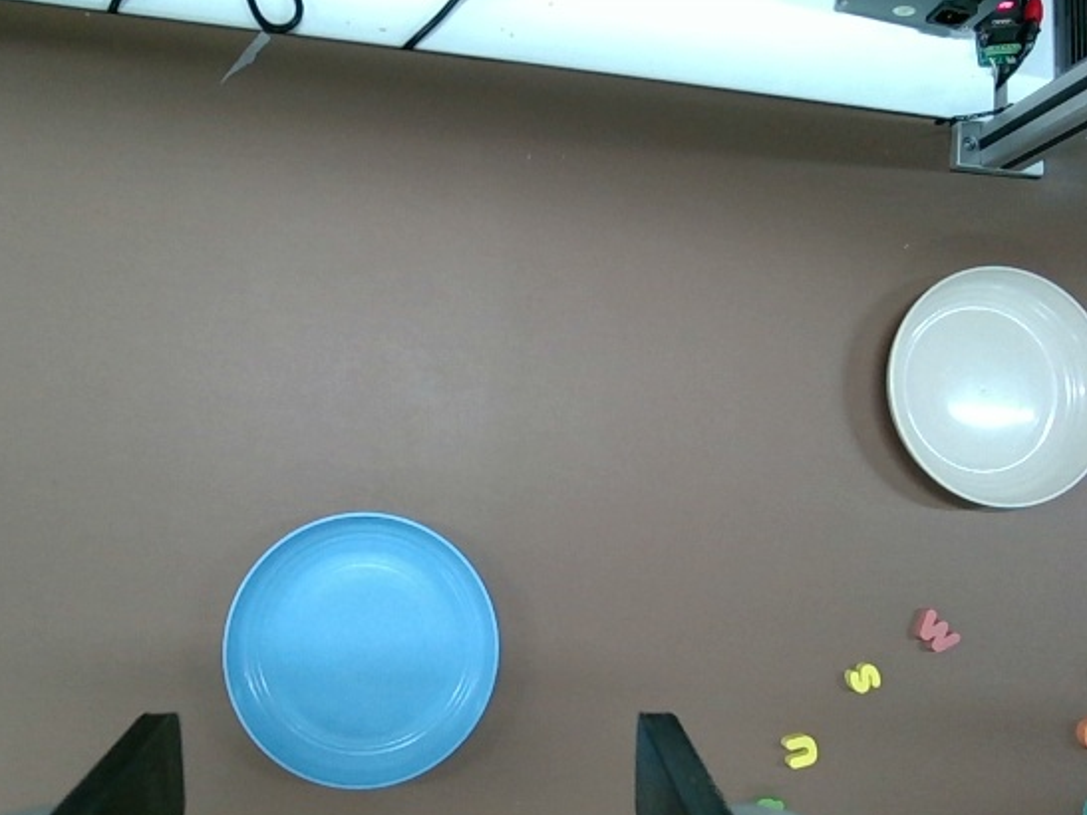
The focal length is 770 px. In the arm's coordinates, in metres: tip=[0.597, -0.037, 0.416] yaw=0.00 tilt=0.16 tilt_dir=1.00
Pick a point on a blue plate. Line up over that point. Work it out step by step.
Blue plate: at (360, 649)
Spot straight below the gripper: (400, 546)
Gap right in the image ~ -0.031 m
Gap up in the image ~ -0.075 m
Image right, in the arm's axes = (cos(yaw), sin(yaw)) = (cos(0.00), sin(0.00)) = (1.000, 0.000)
Image up, in the arm's axes = (-sin(yaw), cos(yaw)) = (0.000, 1.000)
Move = gap right * image right + gap up * image up = -0.031 * (1.000, 0.000) + (-0.075) * (0.000, 1.000) = (-0.031, -0.075) m
New position = tip + move = (0.597, -0.037) + (-0.031, -0.075) = (0.566, -0.112) m
Length of the move = sqrt((-0.031)**2 + (-0.075)**2) = 0.081 m
Lined up already (within 0.02 m)? 0.081 >= 0.02, so no
